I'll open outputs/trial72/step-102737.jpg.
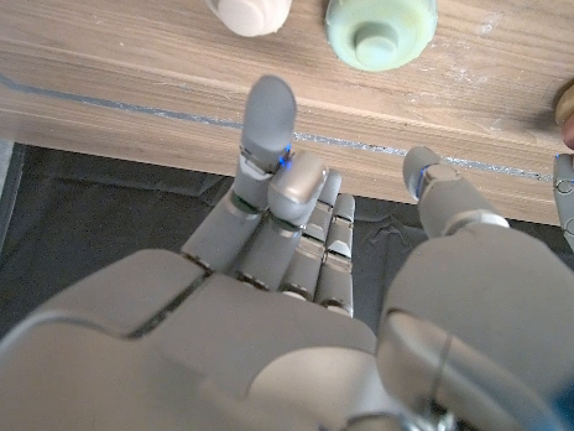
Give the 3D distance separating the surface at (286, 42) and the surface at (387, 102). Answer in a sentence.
From the surface at (286, 42) to the surface at (387, 102) it is 106 millimetres.

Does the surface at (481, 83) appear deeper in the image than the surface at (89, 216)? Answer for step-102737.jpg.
No.

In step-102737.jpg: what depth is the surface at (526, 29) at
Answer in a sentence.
In camera coordinates, the surface at (526, 29) has a depth of 155 millimetres.

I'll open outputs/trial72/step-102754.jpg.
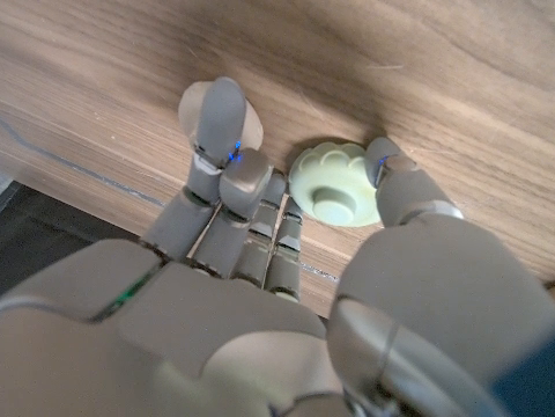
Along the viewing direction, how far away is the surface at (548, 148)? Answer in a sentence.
Looking through the camera, the surface at (548, 148) is about 98 millimetres away.

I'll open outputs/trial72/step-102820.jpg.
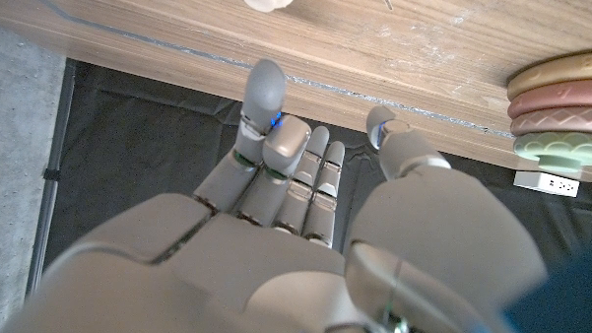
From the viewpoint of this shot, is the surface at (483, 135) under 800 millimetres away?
Yes.

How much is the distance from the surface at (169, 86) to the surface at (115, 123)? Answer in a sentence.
The direct distance between the surface at (169, 86) and the surface at (115, 123) works out to 160 millimetres.

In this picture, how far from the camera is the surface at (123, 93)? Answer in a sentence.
Measured from the camera, the surface at (123, 93) is 571 millimetres away.

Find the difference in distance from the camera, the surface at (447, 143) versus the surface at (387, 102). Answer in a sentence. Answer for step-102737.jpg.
The depth gap between the surface at (387, 102) and the farther surface at (447, 143) is 54 millimetres.

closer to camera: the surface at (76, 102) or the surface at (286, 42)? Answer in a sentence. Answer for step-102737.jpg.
Between the surface at (286, 42) and the surface at (76, 102), the nearer to the camera turns out to be the surface at (286, 42).

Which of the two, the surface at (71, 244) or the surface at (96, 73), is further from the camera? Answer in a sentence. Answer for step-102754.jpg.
As for the surface at (71, 244) and the surface at (96, 73), the farther away is the surface at (71, 244).

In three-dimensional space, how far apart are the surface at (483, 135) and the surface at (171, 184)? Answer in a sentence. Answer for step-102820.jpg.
Taking depth into account, the surface at (483, 135) and the surface at (171, 184) are 707 millimetres apart.

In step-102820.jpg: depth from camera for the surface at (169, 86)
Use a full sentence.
The camera's distance to the surface at (169, 86) comes out to 577 millimetres.

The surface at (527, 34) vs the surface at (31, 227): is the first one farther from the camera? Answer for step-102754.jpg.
No.

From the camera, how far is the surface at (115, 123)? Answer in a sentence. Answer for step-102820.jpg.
In camera coordinates, the surface at (115, 123) has a depth of 572 millimetres.

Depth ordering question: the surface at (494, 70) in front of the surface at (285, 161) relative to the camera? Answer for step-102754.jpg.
Yes.

